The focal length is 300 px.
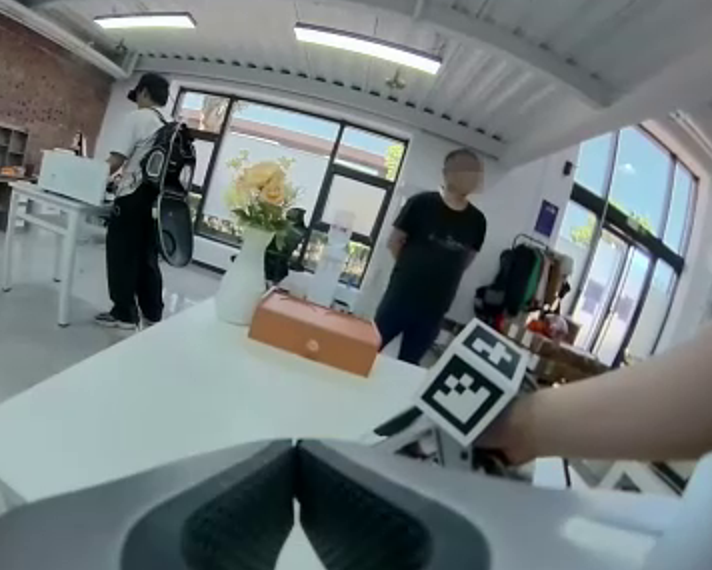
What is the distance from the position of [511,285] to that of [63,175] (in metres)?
4.394

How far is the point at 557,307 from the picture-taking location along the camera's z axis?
3.879 m

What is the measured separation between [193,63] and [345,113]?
224.8 centimetres

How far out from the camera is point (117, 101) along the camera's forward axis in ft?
10.057

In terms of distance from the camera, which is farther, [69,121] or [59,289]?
[69,121]

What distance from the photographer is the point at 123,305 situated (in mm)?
1561

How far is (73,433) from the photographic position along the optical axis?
18.3 cm

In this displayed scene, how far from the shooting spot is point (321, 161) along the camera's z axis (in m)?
3.890

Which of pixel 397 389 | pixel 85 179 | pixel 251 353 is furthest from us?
pixel 85 179

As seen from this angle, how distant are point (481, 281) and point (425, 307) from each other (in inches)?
105.61

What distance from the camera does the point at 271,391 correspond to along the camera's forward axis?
0.406m

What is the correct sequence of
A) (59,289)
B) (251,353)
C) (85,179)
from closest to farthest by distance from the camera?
(251,353), (85,179), (59,289)

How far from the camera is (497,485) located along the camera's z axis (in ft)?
0.247

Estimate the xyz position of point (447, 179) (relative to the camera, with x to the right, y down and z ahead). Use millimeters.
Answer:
(490, -553, 1568)

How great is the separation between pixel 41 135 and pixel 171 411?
453.7 centimetres

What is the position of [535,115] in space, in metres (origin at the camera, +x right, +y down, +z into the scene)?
(1.927, -1.736, 2.815)

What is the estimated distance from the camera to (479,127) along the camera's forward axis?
11.672ft

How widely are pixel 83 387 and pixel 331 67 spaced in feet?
12.584

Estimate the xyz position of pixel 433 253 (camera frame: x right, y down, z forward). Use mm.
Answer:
(395, -163, 1563)

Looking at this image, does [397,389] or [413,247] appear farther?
[413,247]

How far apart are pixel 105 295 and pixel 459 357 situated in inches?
103.19

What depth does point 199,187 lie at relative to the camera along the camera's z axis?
3788mm

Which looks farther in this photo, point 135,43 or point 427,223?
point 135,43
